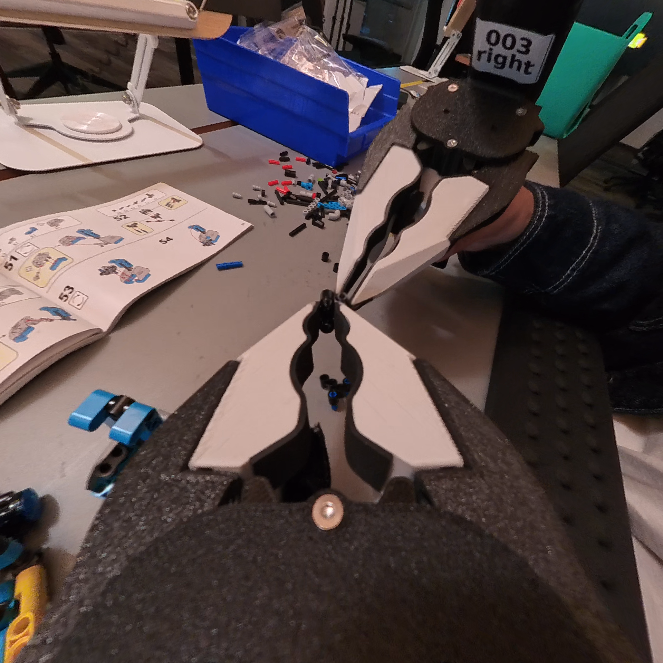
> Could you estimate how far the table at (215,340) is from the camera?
21.8 cm.
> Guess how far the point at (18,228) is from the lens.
22.5 cm.
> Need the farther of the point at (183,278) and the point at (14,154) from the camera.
The point at (14,154).
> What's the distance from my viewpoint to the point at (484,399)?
23.8 cm.
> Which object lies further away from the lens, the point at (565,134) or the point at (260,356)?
The point at (565,134).
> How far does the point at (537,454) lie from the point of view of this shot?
19.5 cm.
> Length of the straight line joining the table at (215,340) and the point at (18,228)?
18.5 cm.
